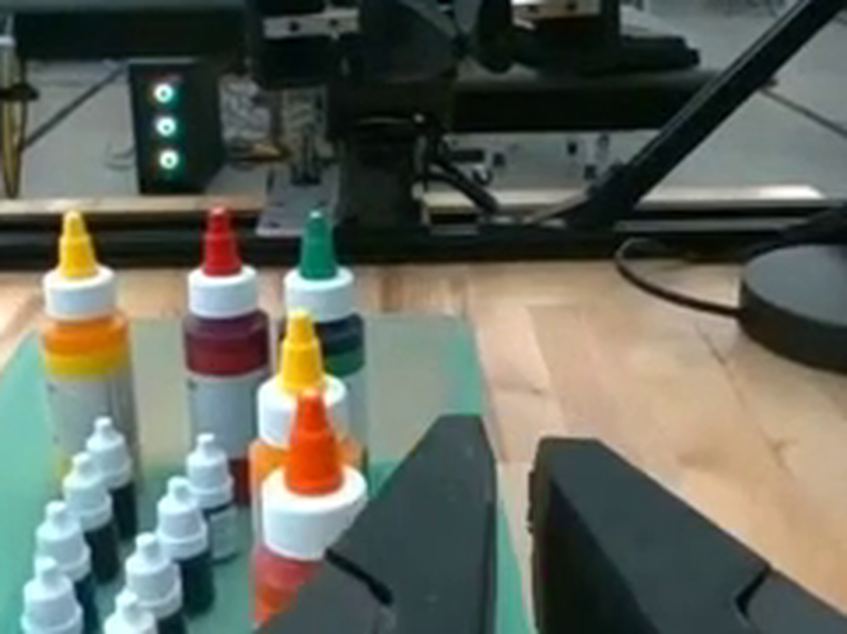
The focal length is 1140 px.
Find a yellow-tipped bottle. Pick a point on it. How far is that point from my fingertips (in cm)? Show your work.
Where the fingertips would meet: pixel (524, 471), depth ≈ 11.0 cm
Yellow-tipped bottle: pixel (85, 331), depth ≈ 47.4 cm
Forward = object depth − fingertip depth = 47.4 − 11.0 = 36.4 cm
Right of the fingertips ≈ -14.9 cm
Down from the fingertips ≈ 0.5 cm
Straight-line distance = √(forward² + right² + down²) = √(36.4² + (-14.9)² + 0.5²) = 39.3 cm
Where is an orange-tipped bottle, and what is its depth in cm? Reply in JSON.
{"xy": [313, 492], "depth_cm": 33.5}
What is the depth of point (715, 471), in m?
0.560
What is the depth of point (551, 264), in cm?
83.1
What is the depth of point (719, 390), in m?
0.639
